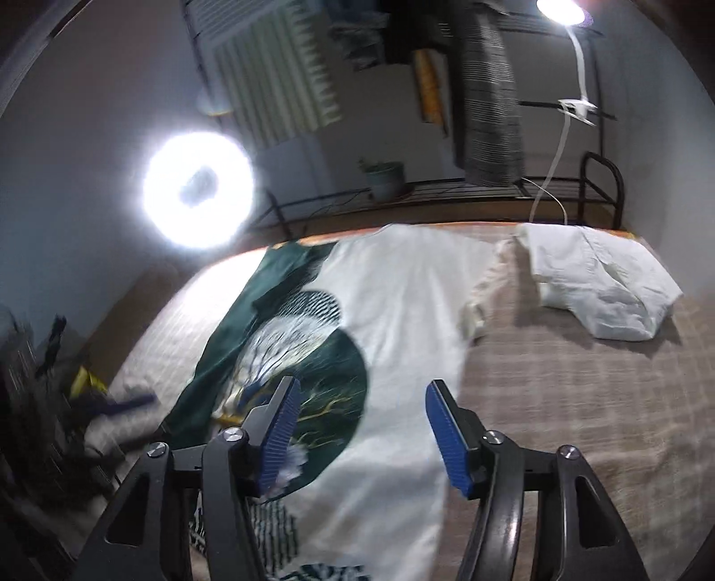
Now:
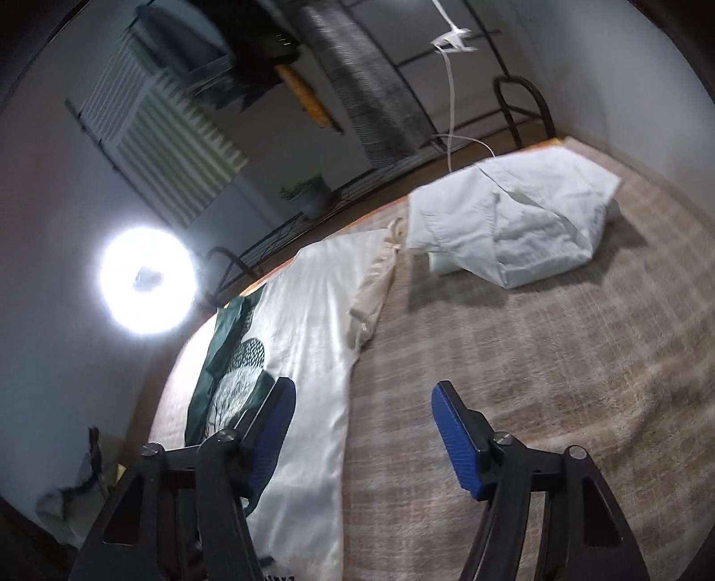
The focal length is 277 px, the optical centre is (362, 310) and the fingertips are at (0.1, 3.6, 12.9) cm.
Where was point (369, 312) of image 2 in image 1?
[488, 313]
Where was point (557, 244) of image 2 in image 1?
[632, 319]
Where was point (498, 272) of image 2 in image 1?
[595, 322]
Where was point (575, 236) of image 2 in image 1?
[644, 318]
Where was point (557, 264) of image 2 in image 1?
[630, 333]
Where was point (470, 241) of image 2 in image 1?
[582, 289]
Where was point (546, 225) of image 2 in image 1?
[628, 302]
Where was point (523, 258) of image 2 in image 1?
[611, 319]
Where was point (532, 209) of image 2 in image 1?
[619, 285]
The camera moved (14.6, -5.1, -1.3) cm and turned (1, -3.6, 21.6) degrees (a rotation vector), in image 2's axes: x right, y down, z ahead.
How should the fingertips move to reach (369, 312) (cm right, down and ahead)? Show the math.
Same point in image 1: (488, 313)
Lens distortion: small
With the camera's turn undone = (488, 313) rotated by (-1, 3.6, -21.6) degrees = (502, 267)
Shift in x = 502 - 369 = 133 px
Pixels from centre = 502 - 362 = 140 px
Depth = (focal length * move right - pixels from centre * move ahead) / shift = (277 * 14.6 - 140 * (-1.3)) / 133 = (4044.2 - (-182)) / 133 = 4226.2 / 133 = 31.8 cm
Right of the camera = (x - centre x) * depth / focal length = (369 - 362) * 31.8 / 277 = 0.8 cm
Down from the camera = (y - centre y) * depth / focal length = (312 - 310) * 31.8 / 277 = 0.2 cm
From the fingertips = (right, down, depth) - fingertips = (0.8, 0.2, 31.8) - (0.1, 3.6, 12.9) = (0.7, -3.4, 18.9) cm
If I closed now, would that point be between the fingertips? no
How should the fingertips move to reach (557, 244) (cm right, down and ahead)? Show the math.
Same point in image 1: (632, 319)
Lens distortion: too large to triangulate
Estimated depth: about 21.1 cm
Right of the camera: about 18.7 cm
Down from the camera: about -6.3 cm
From the fingertips = (right, down, depth) - fingertips = (18.7, -6.3, 21.1) - (0.1, 3.6, 12.9) = (18.6, -9.9, 8.2) cm
If I closed now, would that point be between the fingertips? no
